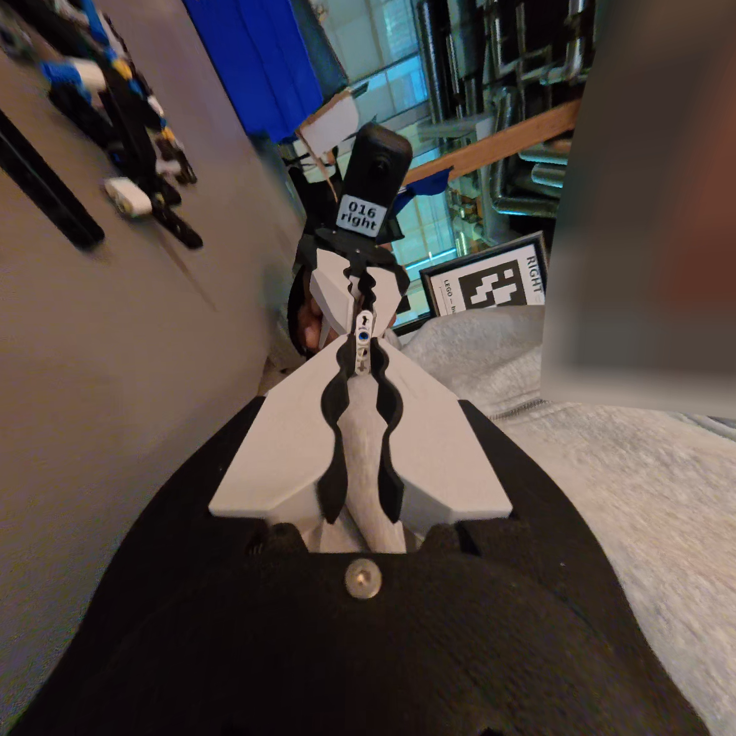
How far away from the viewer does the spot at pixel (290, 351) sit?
291 mm
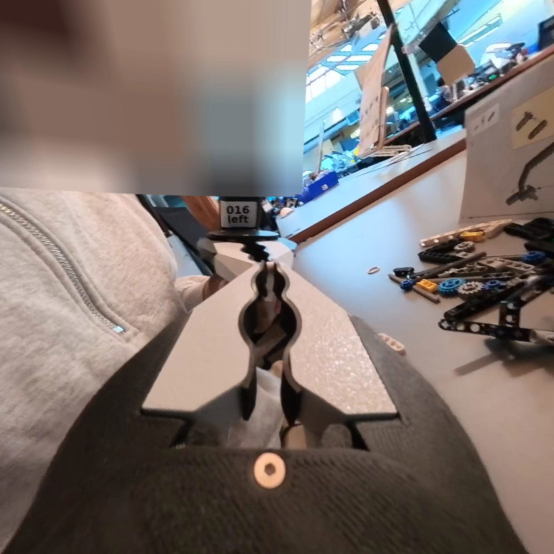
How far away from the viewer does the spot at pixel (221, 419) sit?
67 mm
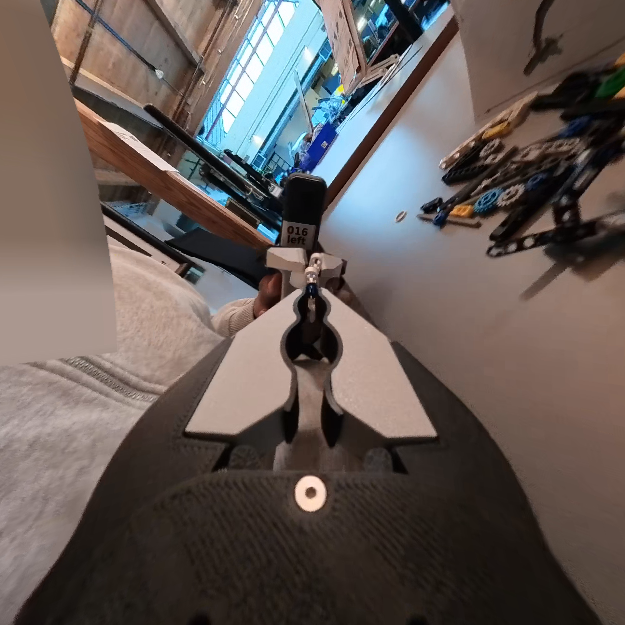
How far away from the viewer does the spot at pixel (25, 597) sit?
99 mm
